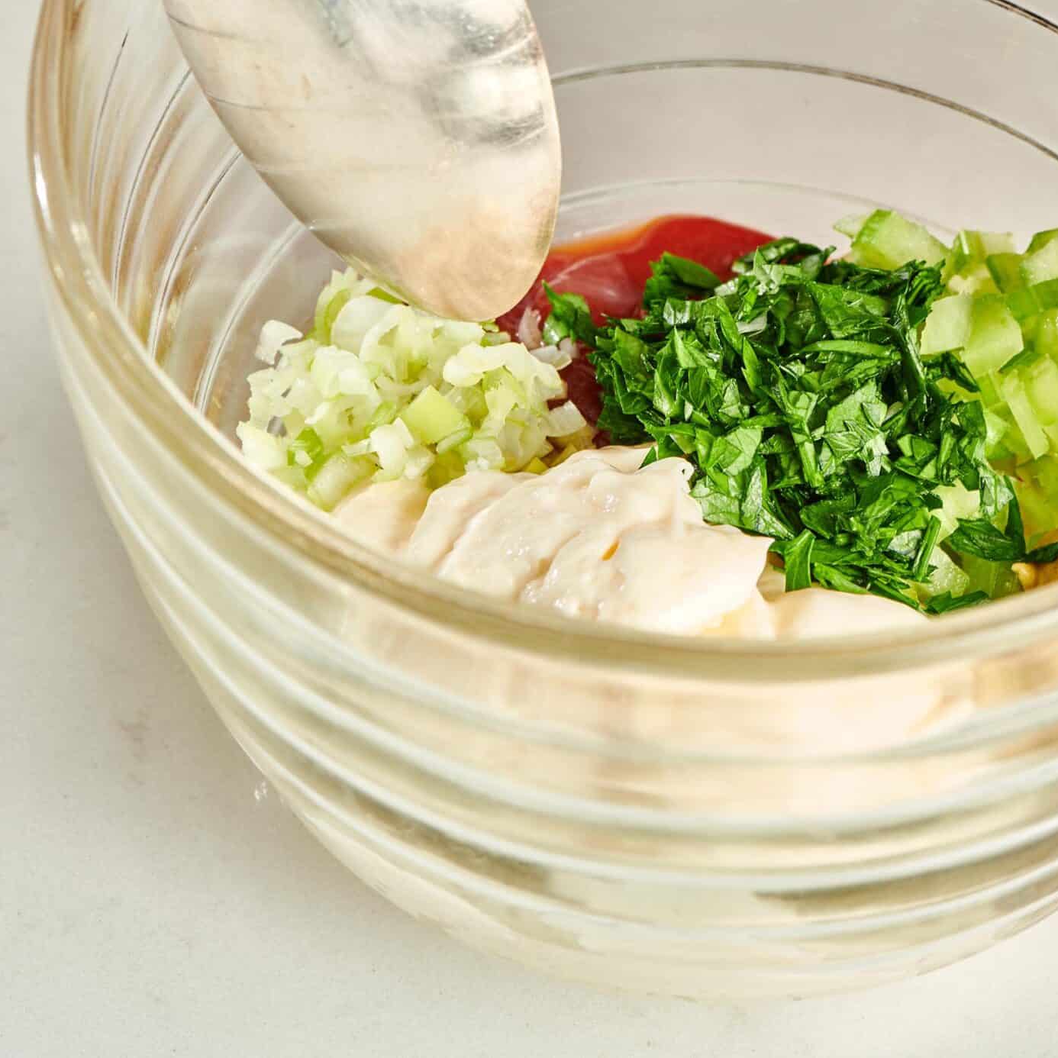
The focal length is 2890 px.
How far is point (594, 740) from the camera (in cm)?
27.1
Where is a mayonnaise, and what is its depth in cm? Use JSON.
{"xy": [605, 549], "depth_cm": 31.3}
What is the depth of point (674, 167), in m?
0.41
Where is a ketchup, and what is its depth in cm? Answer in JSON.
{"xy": [627, 277], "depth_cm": 38.4}
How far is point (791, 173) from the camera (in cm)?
40.9
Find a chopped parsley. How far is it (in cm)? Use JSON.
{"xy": [814, 416], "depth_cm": 35.0}
